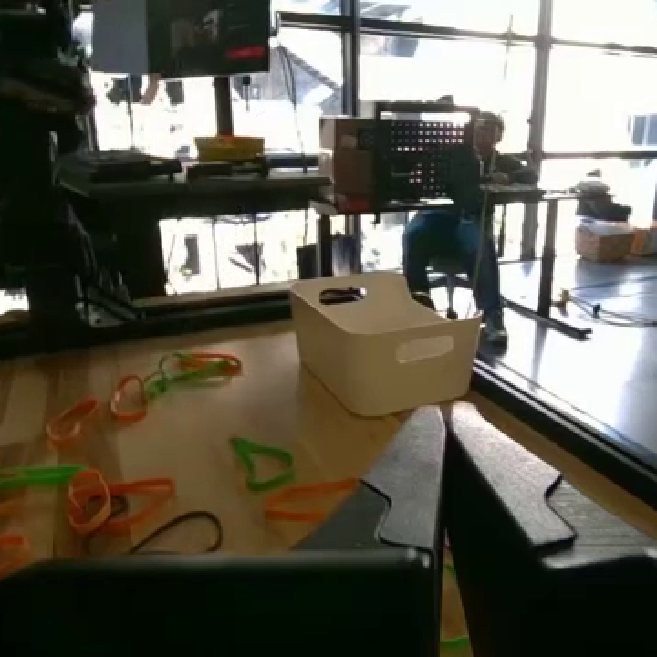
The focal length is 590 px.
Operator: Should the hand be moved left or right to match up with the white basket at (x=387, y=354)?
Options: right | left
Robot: left
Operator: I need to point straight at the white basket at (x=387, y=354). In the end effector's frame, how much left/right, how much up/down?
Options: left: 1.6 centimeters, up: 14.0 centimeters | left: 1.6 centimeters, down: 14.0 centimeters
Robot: left: 1.6 centimeters, down: 14.0 centimeters
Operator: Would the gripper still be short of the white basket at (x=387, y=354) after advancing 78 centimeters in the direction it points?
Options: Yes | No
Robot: No
